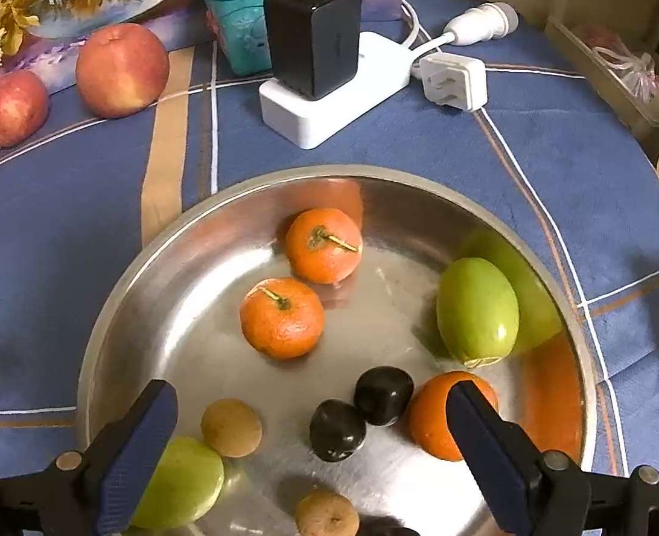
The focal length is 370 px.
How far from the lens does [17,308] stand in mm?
175

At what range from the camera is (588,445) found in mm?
123

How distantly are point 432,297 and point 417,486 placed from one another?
0.312 ft

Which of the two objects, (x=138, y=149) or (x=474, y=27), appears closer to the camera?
(x=138, y=149)

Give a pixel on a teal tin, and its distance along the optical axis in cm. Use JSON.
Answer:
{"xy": [241, 14], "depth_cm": 21.3}

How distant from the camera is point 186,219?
0.554ft

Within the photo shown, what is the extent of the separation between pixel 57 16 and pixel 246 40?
202 millimetres

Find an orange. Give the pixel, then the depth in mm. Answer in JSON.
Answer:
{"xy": [423, 422], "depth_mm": 139}

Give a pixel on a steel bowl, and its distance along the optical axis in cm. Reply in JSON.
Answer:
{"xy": [117, 328], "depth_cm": 14.8}

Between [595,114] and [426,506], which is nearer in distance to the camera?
[426,506]

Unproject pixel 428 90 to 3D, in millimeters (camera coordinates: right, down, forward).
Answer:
(76, -135, 251)

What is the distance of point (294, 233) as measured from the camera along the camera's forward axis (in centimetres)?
17.3

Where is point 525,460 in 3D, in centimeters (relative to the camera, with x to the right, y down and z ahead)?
(4.5, 4.2, 6.7)

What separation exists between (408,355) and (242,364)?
8.1cm

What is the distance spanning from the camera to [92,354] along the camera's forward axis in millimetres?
138

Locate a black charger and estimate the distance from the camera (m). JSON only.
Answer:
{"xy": [311, 44], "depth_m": 0.170}

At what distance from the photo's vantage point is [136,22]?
254 millimetres

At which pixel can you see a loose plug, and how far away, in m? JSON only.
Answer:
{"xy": [453, 81], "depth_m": 0.224}

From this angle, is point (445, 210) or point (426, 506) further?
point (445, 210)

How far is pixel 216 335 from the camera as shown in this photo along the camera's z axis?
17.6 centimetres

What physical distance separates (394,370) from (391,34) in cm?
30.9

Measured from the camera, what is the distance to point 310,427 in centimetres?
14.9
